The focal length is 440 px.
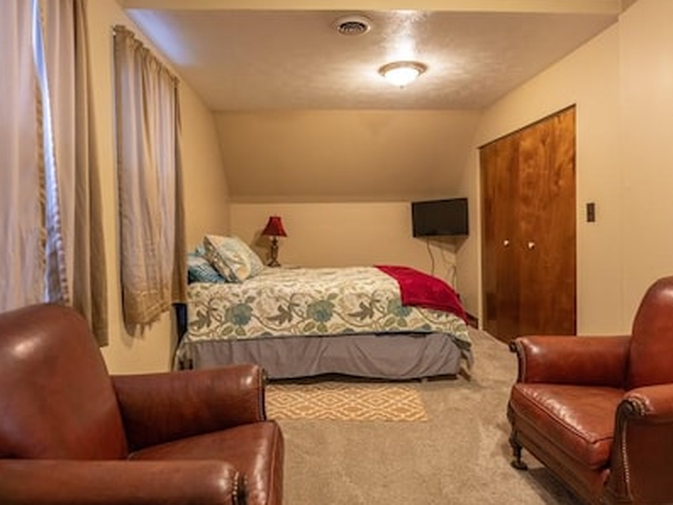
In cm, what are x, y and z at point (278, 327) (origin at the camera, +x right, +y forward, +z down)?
(-42, 326, 54)

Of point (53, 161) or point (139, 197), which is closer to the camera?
point (53, 161)

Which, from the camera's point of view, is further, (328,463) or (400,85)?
(400,85)

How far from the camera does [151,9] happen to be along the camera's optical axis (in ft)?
7.62

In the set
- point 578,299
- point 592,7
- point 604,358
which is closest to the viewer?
point 604,358

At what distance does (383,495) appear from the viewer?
1.96 m

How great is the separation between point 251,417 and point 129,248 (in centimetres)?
117

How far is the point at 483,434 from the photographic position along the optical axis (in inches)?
98.2

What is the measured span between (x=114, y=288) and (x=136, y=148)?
766 mm

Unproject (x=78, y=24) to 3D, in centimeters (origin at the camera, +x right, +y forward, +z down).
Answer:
(-105, 176, -93)

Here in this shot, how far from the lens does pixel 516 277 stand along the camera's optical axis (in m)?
4.01

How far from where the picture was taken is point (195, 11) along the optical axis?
2348mm

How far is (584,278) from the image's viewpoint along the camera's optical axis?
120 inches

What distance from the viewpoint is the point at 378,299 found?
327 centimetres

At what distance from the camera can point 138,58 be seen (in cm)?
241

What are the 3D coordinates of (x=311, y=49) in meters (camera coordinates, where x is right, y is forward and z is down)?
(-0.17, 2.92, -1.37)

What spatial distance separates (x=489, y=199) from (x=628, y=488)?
3.39 m

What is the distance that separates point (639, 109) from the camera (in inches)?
95.0

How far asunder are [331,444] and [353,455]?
0.50 feet

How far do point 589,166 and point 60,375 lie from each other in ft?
10.3

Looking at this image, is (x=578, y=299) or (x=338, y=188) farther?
(x=338, y=188)

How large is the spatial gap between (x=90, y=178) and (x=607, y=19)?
2.96m

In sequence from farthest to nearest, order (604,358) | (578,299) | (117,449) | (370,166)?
(370,166) → (578,299) → (604,358) → (117,449)
